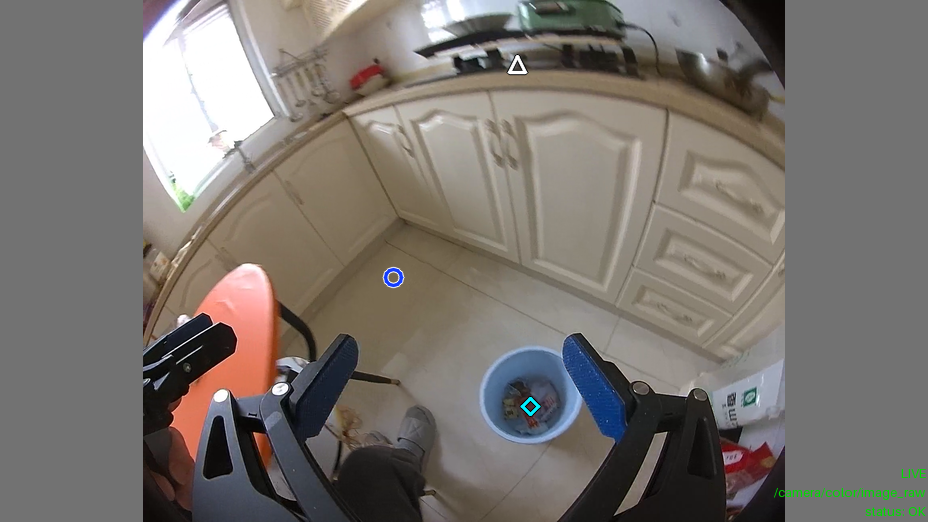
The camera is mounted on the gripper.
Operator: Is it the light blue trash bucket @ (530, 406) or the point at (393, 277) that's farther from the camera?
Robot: The point at (393, 277)
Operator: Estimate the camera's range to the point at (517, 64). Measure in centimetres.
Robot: 48.5 cm
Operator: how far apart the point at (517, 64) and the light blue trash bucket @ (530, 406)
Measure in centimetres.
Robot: 100.5 cm
